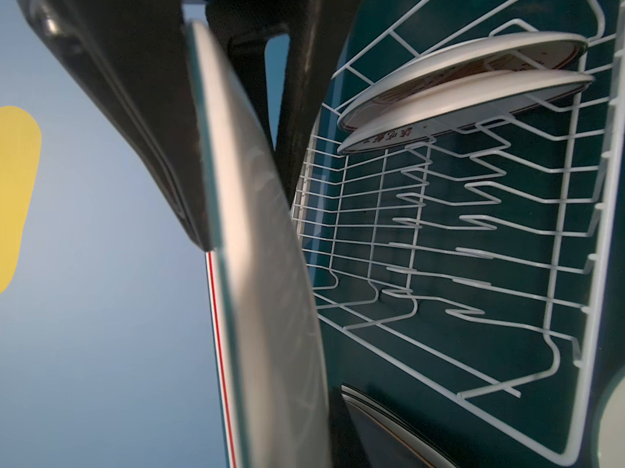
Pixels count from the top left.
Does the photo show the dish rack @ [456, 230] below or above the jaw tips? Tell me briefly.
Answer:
In the photo, the dish rack @ [456, 230] is above the jaw tips.
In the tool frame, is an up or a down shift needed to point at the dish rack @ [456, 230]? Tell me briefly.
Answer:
Move down.
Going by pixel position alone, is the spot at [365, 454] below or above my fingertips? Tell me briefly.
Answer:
In the photo, the spot at [365, 454] is below the fingertips.
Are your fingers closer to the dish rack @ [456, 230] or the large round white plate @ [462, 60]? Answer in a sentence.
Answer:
When the dish rack and the large round white plate @ [462, 60] are compared by distance to the fingertips, the closer is the large round white plate.
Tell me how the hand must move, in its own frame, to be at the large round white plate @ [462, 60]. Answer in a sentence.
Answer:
It's 4.0 inches right, 3.9 inches up and 5.7 inches forward in the gripper's frame.
